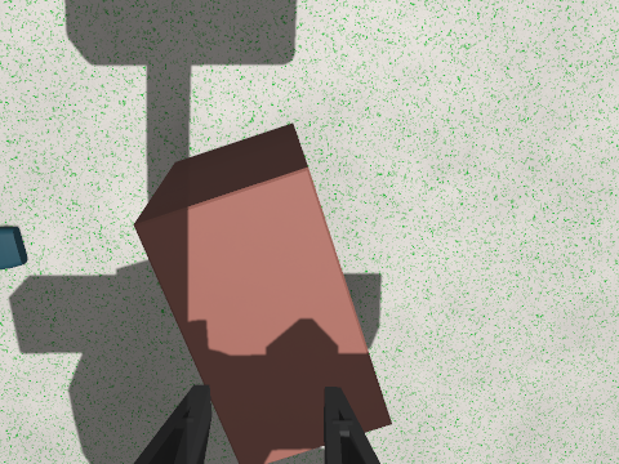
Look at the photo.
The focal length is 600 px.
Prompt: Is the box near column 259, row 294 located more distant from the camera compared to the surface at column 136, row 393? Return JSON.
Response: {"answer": false}

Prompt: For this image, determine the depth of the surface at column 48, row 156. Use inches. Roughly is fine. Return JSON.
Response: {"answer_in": 11}

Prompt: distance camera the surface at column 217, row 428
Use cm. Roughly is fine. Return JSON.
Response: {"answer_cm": 33}

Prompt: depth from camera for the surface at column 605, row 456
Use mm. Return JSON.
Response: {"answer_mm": 359}

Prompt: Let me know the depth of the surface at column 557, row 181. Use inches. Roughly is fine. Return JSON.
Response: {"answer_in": 12}

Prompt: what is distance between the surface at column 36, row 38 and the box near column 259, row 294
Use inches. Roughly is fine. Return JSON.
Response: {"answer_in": 6}

